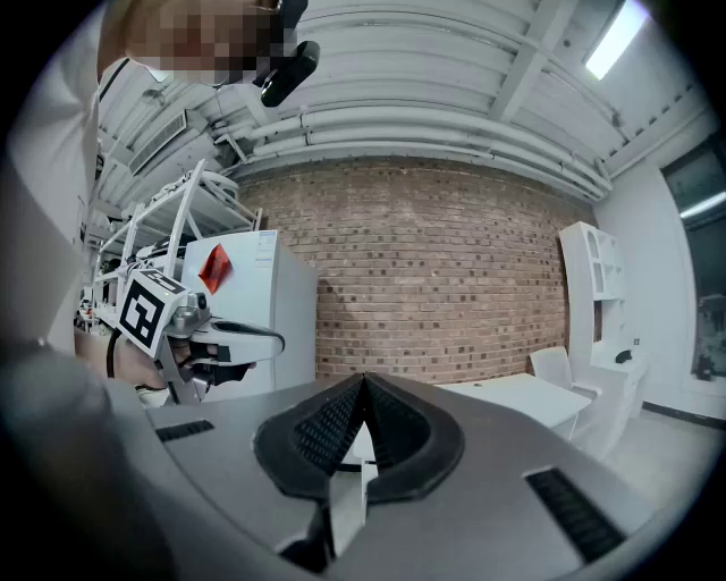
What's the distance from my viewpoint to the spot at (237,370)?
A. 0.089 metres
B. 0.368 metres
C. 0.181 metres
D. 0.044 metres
C. 0.181 metres
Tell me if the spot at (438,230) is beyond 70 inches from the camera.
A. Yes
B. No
B. No
